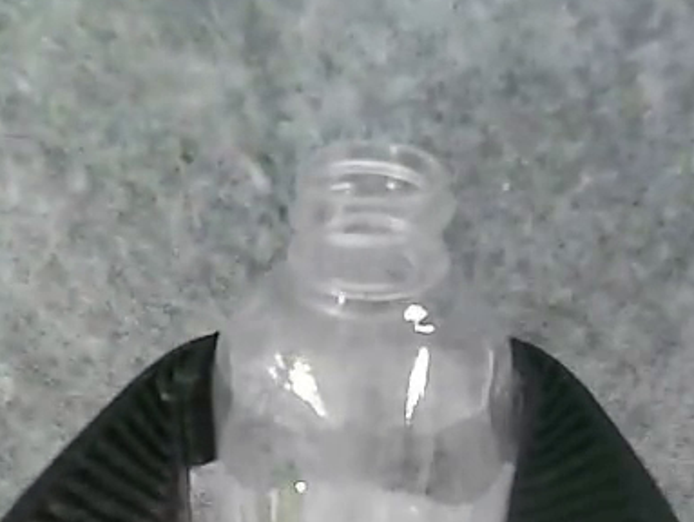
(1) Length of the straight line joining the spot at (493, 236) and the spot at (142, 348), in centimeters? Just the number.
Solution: 6.6
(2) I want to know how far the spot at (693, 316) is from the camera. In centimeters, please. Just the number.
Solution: 13.0
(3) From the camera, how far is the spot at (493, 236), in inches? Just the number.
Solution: 5.0
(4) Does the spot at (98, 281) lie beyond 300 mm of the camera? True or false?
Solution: False
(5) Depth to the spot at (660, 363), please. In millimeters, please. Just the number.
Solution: 136
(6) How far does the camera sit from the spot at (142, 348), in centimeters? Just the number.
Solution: 14.8
